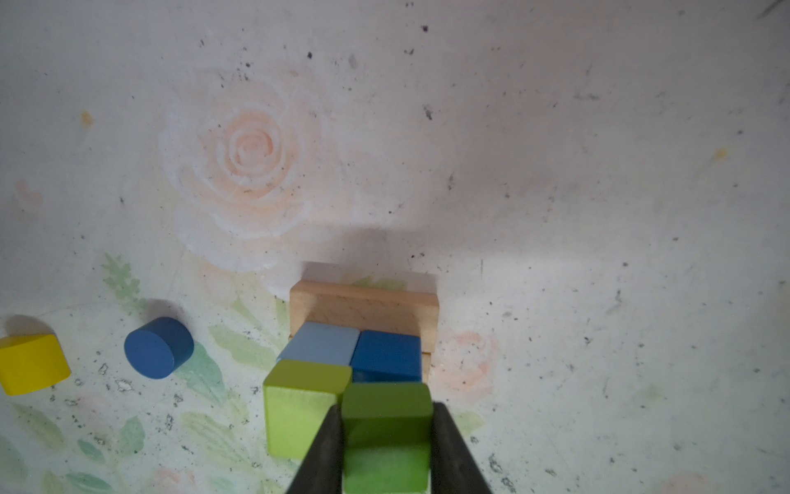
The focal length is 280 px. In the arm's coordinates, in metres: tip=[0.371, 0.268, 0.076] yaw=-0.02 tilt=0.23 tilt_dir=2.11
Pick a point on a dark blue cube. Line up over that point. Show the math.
Dark blue cube: at (388, 354)
Spot straight below the gripper: (383, 421)
Offset right in the picture ≈ -0.002 m
Offset up in the picture ≈ 0.004 m
Picture right, in the arm's axes = (cos(yaw), sin(yaw)) = (cos(-0.02), sin(-0.02)) = (1.000, -0.020)
Picture up, in the arm's axes = (-sin(yaw), cos(yaw)) = (0.020, 1.000)
Move = offset right · picture right + offset up · picture up = -0.002 · (1.000, -0.020) + 0.004 · (0.020, 1.000) = (-0.002, 0.004) m
Goal = tip + move = (0.371, 0.268) + (-0.002, 0.004) = (0.369, 0.272) m
Length of the move = √((-0.002)² + 0.004²) = 0.004 m
Lined up before the move (within 0.02 m)? 0.004 < 0.02, so yes
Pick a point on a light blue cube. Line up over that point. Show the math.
Light blue cube: at (322, 343)
Spot straight below the gripper: (383, 421)
Offset right in the picture ≈ -0.032 m
Offset up in the picture ≈ 0.006 m
Picture right, in the arm's axes = (cos(yaw), sin(yaw)) = (cos(-0.02), sin(-0.02)) = (1.000, -0.020)
Picture up, in the arm's axes = (-sin(yaw), cos(yaw)) = (0.020, 1.000)
Move = offset right · picture right + offset up · picture up = -0.032 · (1.000, -0.020) + 0.006 · (0.020, 1.000) = (-0.032, 0.007) m
Goal = tip + move = (0.371, 0.268) + (-0.032, 0.007) = (0.339, 0.275) m
Length of the move = √((-0.032)² + 0.007²) = 0.033 m
Lined up before the move (within 0.02 m)? 0.033 ≥ 0.02, so no
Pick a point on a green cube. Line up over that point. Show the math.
Green cube: at (303, 386)
Spot straight below the gripper: (383, 421)
Offset right in the picture ≈ -0.030 m
Offset up in the picture ≈ 0.006 m
Picture right, in the arm's axes = (cos(yaw), sin(yaw)) = (cos(-0.02), sin(-0.02)) = (1.000, -0.020)
Picture up, in the arm's axes = (-sin(yaw), cos(yaw)) = (0.020, 1.000)
Move = offset right · picture right + offset up · picture up = -0.030 · (1.000, -0.020) + 0.006 · (0.020, 1.000) = (-0.030, 0.007) m
Goal = tip + move = (0.371, 0.268) + (-0.030, 0.007) = (0.341, 0.275) m
Length of the move = √((-0.030)² + 0.007²) = 0.031 m
Lined up before the move (within 0.02 m)? 0.031 ≥ 0.02, so no
